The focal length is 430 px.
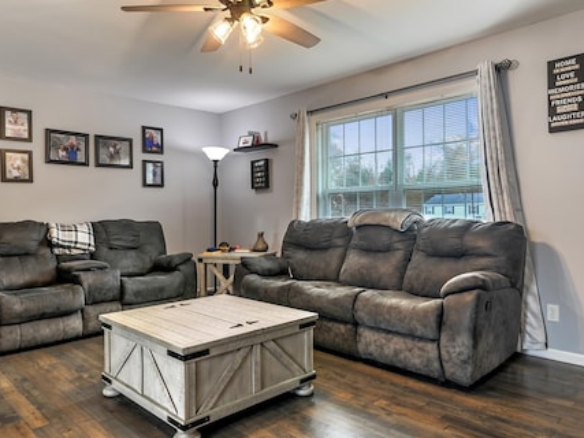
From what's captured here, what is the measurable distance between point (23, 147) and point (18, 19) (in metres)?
1.66

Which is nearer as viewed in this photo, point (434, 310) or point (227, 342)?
point (227, 342)

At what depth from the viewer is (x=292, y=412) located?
92.2 inches

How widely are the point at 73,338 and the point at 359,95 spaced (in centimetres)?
347

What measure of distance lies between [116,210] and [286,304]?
101 inches

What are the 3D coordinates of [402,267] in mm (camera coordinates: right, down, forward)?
(889, 388, 3518)

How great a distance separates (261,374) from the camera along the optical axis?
7.75 feet

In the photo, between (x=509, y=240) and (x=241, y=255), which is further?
(x=241, y=255)

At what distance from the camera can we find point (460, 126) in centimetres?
363

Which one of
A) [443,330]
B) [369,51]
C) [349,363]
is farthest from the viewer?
[369,51]

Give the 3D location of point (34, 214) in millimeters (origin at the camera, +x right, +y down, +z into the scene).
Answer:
(-2620, -51, 4308)

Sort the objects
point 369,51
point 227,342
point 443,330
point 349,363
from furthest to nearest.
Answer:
point 369,51, point 349,363, point 443,330, point 227,342

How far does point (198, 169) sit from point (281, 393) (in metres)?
3.86

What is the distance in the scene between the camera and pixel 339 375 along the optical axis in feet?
9.47

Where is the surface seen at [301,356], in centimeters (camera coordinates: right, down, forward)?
(5, 81, 258)

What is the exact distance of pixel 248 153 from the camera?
18.1ft

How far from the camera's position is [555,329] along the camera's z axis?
10.4ft

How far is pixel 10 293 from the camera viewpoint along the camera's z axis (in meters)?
3.38

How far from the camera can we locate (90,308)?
3.78 metres

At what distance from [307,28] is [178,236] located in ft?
10.7

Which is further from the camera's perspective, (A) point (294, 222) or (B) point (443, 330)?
(A) point (294, 222)

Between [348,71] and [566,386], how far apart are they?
3.11 meters

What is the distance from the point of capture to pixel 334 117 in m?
4.55
